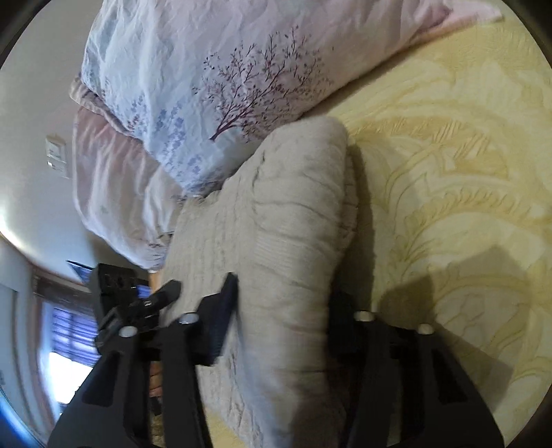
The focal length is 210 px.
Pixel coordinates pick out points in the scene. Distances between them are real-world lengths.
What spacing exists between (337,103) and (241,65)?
0.283ft

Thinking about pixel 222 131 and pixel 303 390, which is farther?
pixel 222 131

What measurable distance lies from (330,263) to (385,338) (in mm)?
41

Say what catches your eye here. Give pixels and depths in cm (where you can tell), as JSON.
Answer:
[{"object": "garment", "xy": [283, 241], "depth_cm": 9.1}, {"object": "window", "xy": [69, 331]}, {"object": "bedspread", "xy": [465, 172]}, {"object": "floral pillow", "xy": [214, 85], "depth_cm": 15.1}]

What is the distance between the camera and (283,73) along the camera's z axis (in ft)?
0.440

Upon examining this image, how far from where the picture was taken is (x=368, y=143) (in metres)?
0.124

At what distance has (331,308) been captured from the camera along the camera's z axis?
0.277ft

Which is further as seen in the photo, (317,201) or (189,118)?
(189,118)

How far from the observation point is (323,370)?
0.069 m

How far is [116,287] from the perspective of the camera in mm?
215

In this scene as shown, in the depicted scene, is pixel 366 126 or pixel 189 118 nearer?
pixel 366 126

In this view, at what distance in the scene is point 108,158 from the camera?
0.290m

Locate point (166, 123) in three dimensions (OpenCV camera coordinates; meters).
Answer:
(-0.123, -0.114, 0.198)

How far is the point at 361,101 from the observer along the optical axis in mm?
136

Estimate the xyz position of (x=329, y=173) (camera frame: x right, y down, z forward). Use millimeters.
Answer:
(26, -24, 97)

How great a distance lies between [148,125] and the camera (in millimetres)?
212

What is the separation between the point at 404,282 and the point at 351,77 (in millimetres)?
156
